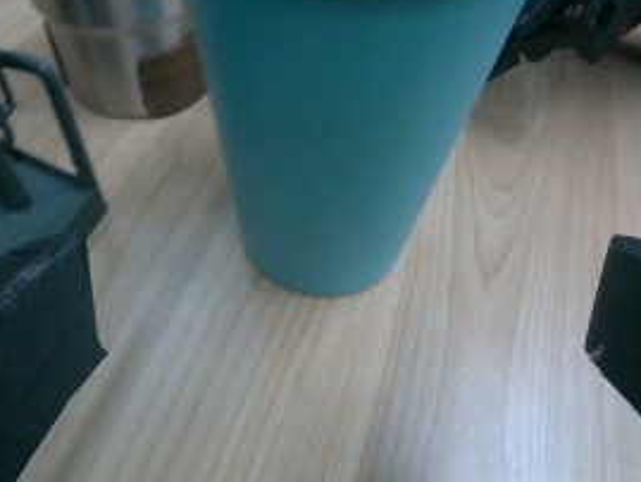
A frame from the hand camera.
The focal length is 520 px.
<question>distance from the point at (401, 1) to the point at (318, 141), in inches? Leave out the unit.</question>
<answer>1.5</answer>
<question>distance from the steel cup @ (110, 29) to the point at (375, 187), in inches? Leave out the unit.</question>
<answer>5.1</answer>
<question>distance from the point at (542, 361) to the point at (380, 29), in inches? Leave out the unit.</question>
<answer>4.8</answer>
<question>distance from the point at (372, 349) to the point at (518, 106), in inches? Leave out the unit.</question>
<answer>5.9</answer>
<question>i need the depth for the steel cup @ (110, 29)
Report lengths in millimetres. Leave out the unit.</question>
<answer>188</answer>
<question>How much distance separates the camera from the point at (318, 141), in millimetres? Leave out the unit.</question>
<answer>113</answer>
